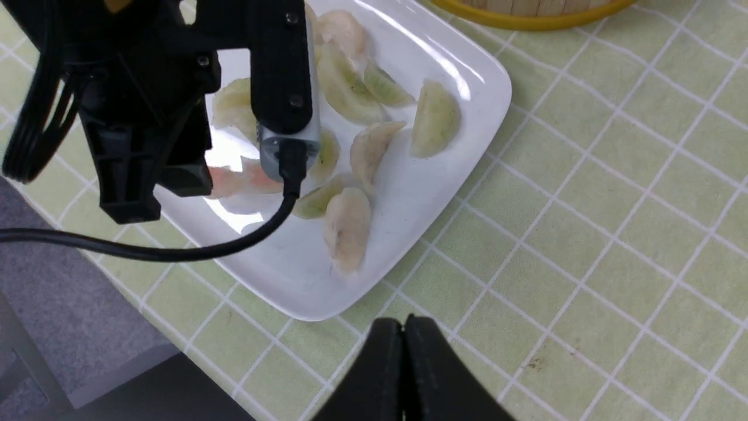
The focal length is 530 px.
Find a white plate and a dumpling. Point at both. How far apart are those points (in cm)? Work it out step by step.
White plate: pixel (284, 269), depth ≈ 37.6 cm
Dumpling: pixel (437, 113), depth ≈ 37.5 cm
Gap in the image plane ≈ 15.5 cm
Depth gap = 37.6 - 37.5 = 0.1 cm
Straight-line distance = √(gap in the image plane² + depth gap²) = √(15.5² + 0.1²) = 15.5 cm
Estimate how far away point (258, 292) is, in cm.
35.7
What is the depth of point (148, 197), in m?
0.24
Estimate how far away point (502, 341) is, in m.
0.36
